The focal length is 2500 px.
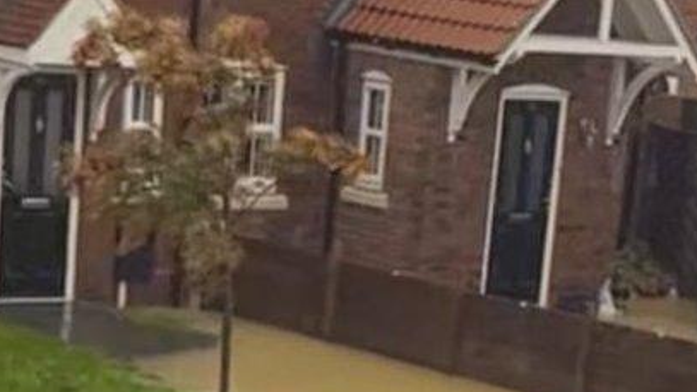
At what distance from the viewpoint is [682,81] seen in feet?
116

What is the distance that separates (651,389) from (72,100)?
23.2 feet

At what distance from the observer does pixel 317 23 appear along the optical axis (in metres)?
28.1

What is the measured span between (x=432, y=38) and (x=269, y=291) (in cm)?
324

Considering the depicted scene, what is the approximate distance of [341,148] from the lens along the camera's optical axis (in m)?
19.8

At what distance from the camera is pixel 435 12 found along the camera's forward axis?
27.1m

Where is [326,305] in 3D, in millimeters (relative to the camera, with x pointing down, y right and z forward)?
(1127, -228, 25732)

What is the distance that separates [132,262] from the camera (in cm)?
2681

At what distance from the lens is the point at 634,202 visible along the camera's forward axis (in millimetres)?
32038

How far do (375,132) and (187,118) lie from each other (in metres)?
8.56

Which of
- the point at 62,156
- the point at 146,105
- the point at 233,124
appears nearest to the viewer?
the point at 233,124

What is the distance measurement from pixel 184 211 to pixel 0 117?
6871mm

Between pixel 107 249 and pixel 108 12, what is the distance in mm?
3282

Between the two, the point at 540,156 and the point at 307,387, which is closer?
the point at 307,387

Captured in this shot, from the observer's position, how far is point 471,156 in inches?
1081

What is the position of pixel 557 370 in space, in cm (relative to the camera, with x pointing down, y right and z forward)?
(165, 198, 2360)

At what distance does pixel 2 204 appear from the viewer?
25.8 meters

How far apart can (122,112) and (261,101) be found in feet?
5.75

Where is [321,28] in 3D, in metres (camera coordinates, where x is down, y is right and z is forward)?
(-1.88, -0.31, 28.06)

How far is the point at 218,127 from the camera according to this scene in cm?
1901

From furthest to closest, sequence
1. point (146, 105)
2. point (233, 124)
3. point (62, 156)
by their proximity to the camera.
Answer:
point (146, 105), point (62, 156), point (233, 124)

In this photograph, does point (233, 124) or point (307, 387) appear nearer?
point (233, 124)
